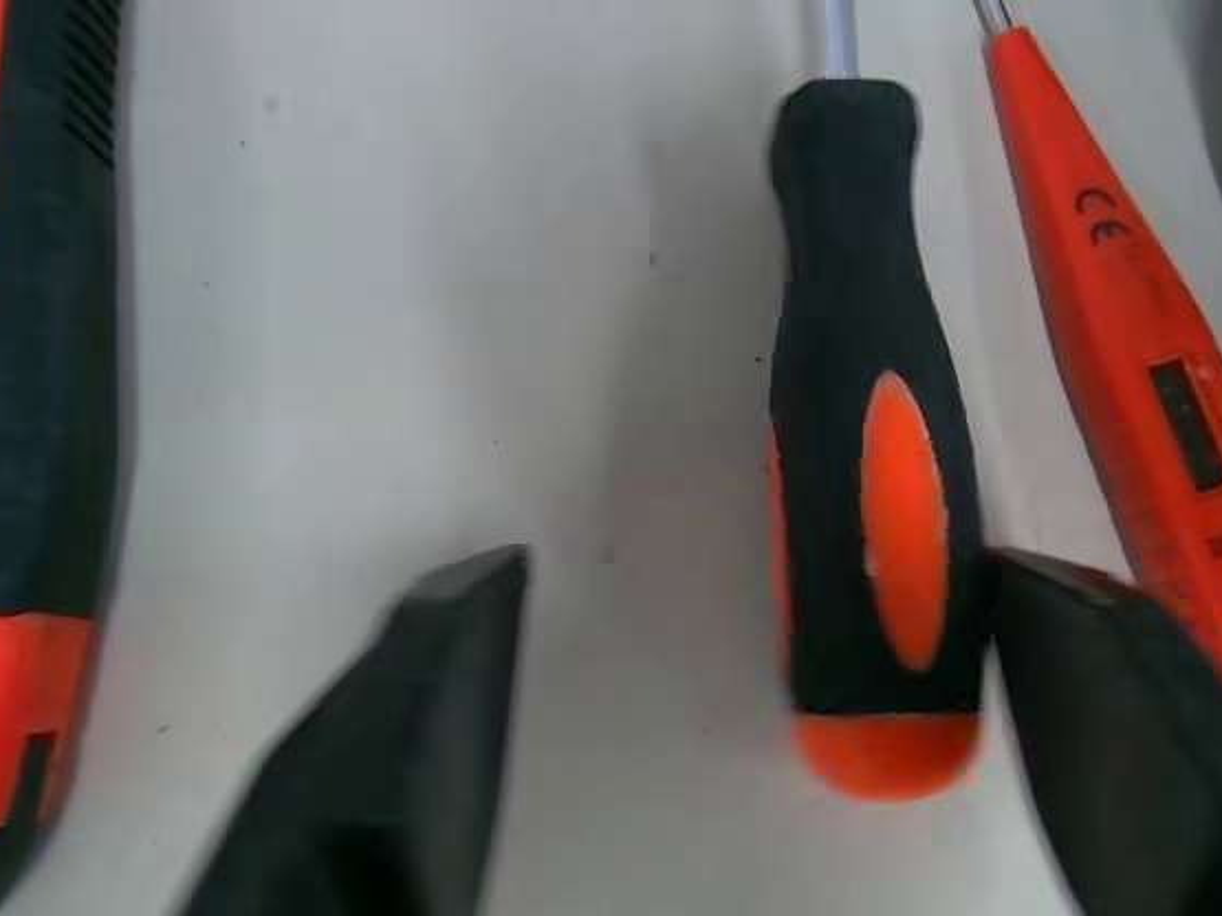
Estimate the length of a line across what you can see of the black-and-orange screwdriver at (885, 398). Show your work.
True size ≈ 2.0 cm
Edges: (771, 404), (958, 395)
Size in the image = sqrt((958 - 771)^2 + (404 - 395)^2) = 187 px
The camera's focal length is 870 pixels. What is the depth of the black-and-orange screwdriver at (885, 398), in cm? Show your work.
Depth = focal length * true size / size in the image = 870 * 2.0 / 187 = 9.3 cm
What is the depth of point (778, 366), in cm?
10.0
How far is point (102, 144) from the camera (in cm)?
11.3
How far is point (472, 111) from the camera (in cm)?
12.4
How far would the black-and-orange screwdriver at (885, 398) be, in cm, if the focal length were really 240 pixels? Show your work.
Depth = focal length * true size / size in the image = 240 * 2.0 / 187 = 2.6 cm
